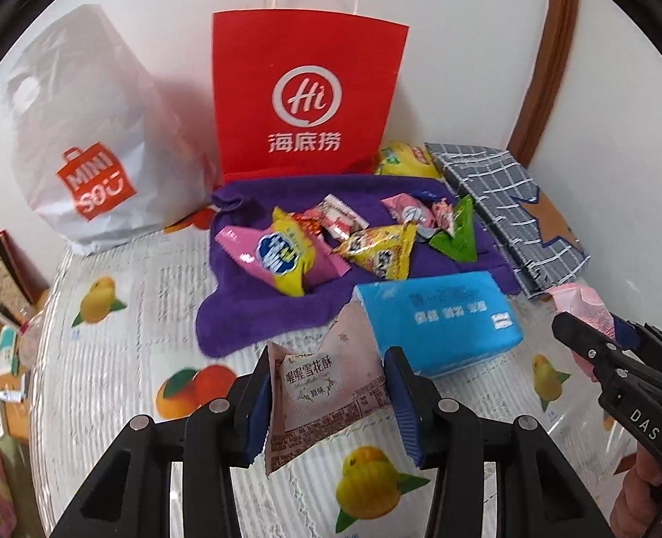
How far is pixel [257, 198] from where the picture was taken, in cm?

36.6 cm.

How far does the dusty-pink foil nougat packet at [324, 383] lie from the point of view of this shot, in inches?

3.8 in.

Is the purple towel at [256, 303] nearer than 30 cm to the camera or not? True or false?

True.

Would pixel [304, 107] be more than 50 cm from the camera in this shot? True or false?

False.

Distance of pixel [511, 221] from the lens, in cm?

39.9 cm.

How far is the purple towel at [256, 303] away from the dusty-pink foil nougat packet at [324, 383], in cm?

15.0 cm.

